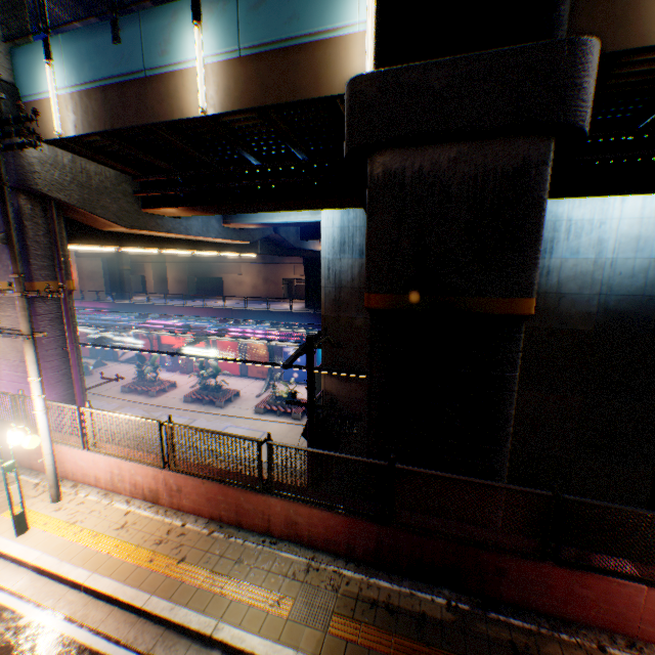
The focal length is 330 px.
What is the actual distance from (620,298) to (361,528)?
1442 cm

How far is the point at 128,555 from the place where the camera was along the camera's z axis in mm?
6523

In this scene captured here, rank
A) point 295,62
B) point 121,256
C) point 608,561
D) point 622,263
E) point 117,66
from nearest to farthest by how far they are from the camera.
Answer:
point 608,561, point 295,62, point 117,66, point 622,263, point 121,256

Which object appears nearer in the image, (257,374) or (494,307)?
(494,307)

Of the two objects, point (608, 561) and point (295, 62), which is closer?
point (608, 561)

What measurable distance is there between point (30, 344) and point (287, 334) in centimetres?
2473

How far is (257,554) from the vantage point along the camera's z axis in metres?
6.56

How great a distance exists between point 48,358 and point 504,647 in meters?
14.0

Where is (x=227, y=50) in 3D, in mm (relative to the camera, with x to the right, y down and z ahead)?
(-2340, -6492, 7680)

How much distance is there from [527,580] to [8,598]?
9.09 m

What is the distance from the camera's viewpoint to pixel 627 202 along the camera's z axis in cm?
1284

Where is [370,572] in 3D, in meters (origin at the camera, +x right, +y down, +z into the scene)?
(0.82, 4.61, 6.16)

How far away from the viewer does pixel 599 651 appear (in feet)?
16.2

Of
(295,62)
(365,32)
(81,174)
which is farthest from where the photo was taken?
(81,174)

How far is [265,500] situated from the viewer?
682cm

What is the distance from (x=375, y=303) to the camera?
23.0 feet

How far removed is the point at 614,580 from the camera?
16.4ft

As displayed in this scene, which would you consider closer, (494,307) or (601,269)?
(494,307)

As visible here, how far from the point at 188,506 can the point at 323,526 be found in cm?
330

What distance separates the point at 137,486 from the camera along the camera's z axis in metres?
7.96

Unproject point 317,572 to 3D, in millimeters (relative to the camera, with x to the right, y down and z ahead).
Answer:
(-183, 4622, 6176)

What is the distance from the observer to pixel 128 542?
22.3ft

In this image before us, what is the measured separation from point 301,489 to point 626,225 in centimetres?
1576
